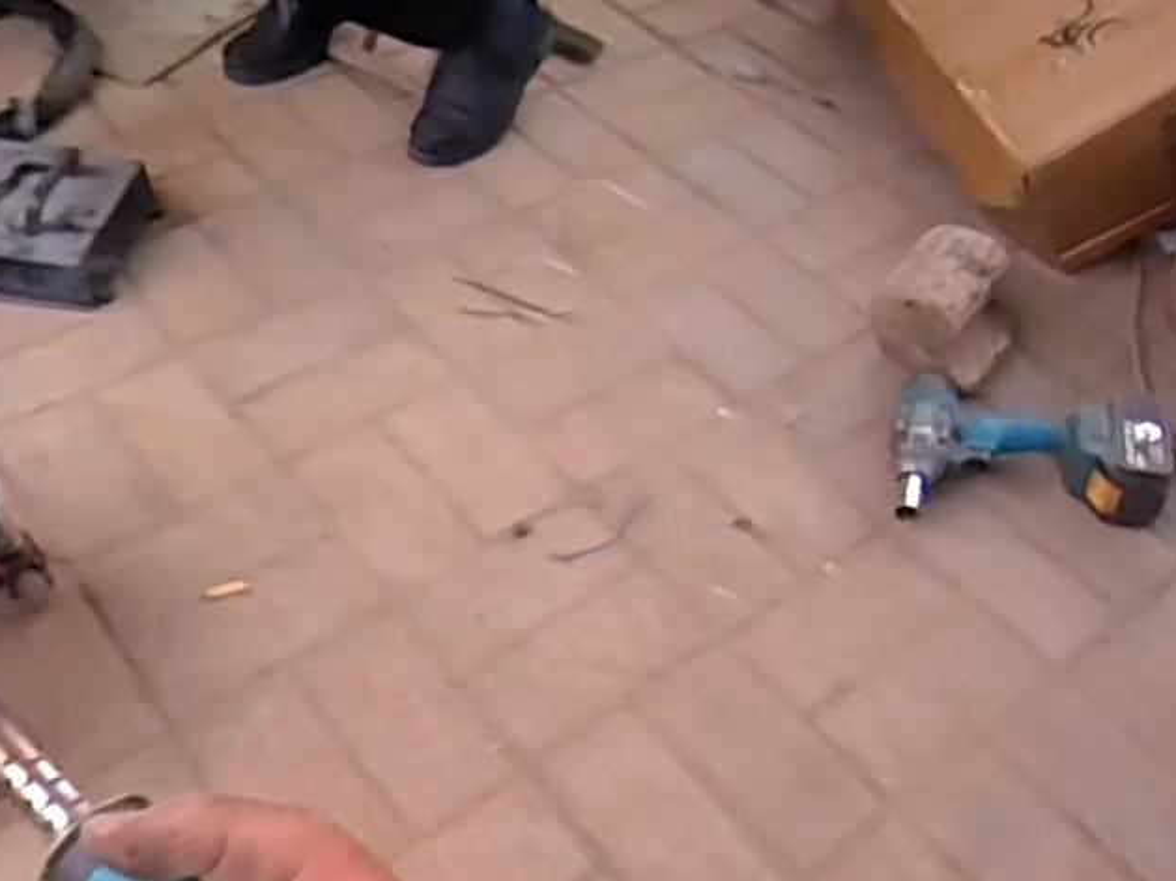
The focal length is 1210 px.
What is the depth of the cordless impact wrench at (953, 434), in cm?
108.4
